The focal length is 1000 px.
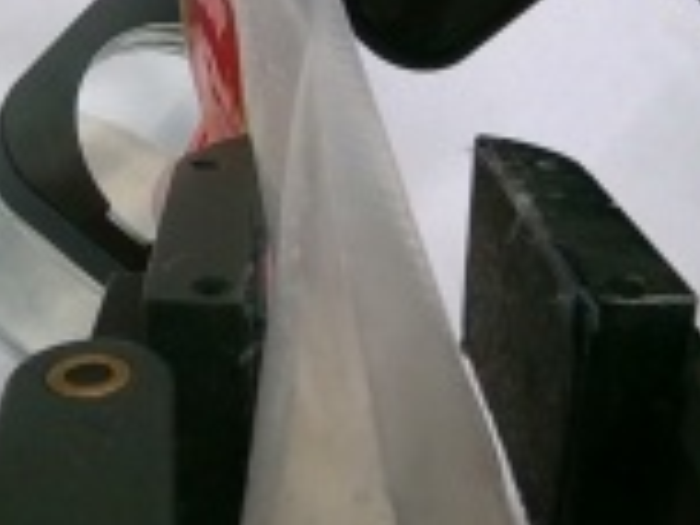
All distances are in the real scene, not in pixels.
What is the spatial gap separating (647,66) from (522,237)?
38.0cm

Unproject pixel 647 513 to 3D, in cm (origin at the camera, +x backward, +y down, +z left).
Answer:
(-8.7, 2.1, -2.5)

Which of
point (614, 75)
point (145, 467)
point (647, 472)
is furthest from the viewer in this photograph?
point (614, 75)

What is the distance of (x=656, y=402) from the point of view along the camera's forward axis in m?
0.08

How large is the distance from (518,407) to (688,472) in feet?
0.06

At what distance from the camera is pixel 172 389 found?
0.240 ft

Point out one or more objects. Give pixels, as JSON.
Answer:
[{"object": "bag", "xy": [333, 416]}]

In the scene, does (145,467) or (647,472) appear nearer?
(145,467)

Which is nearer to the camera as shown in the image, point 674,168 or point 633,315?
point 633,315

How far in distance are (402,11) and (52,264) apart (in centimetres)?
9.6

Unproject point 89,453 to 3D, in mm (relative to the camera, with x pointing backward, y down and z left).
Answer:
(-65, 13, 17)

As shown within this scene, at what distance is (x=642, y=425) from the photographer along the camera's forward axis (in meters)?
0.08

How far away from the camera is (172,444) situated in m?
0.07

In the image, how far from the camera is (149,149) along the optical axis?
304mm

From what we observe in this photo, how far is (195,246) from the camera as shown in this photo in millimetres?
89

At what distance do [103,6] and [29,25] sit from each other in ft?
0.30

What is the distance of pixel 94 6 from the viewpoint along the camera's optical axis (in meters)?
0.21

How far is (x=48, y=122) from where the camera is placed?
0.20 m
